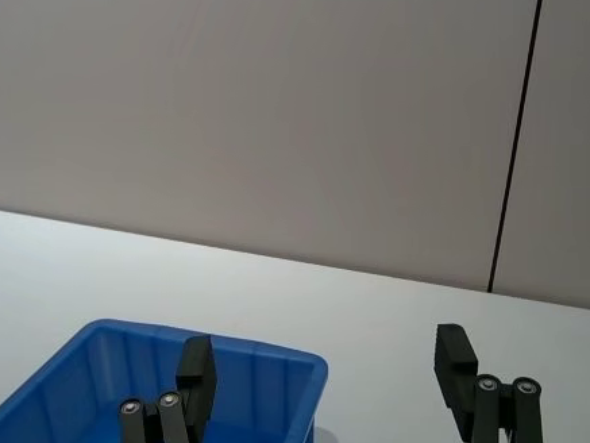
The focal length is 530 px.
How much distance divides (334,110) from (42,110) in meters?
0.375

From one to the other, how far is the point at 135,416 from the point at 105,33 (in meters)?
0.555

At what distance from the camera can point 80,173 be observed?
0.688 metres

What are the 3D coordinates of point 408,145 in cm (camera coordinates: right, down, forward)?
(11.5, -7.8, 53.5)

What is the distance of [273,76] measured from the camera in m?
0.554

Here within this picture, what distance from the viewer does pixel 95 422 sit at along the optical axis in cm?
39.2

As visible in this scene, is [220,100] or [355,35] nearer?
[355,35]

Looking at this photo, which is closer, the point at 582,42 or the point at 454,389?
the point at 454,389

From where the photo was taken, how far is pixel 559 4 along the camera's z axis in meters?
0.442

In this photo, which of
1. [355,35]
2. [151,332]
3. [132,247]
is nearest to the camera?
[151,332]

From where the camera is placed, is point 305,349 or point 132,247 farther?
point 132,247

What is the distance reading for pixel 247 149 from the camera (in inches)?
23.53

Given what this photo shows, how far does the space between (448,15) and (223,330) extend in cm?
35.8

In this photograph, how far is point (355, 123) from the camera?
0.544 m

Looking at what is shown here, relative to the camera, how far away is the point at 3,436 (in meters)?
0.309

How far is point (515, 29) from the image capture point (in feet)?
1.513

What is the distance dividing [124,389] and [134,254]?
257mm

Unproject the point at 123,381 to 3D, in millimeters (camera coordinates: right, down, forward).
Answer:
(-128, 119, 401)

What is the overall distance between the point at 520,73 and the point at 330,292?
0.928 feet

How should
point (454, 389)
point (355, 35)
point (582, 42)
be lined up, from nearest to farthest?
1. point (454, 389)
2. point (582, 42)
3. point (355, 35)

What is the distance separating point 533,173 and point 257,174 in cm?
29.2

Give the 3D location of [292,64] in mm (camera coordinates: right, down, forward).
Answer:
(-3, -161, 542)

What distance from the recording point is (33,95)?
26.00 inches
